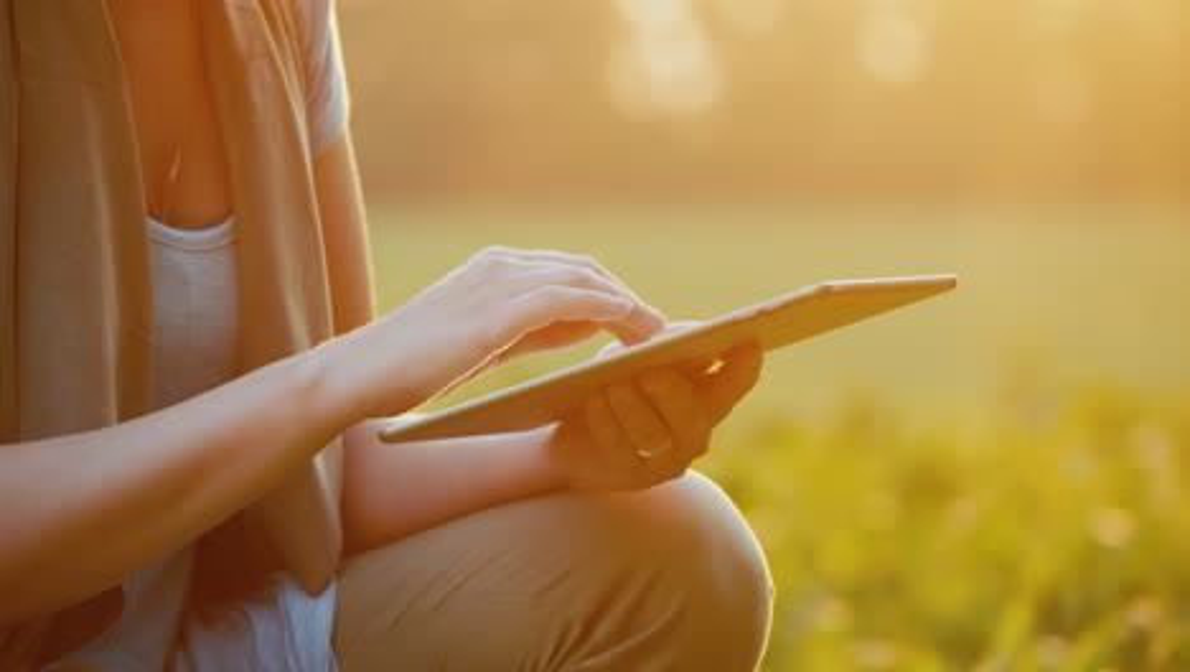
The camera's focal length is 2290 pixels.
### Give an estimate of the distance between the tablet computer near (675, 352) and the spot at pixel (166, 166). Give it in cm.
30 centimetres

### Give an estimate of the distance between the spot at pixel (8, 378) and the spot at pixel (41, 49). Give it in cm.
15 centimetres

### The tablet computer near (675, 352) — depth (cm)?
97 centimetres

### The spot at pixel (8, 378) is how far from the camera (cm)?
103 centimetres

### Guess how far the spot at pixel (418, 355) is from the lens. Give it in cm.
96 centimetres

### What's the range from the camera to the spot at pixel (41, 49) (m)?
1.04 metres

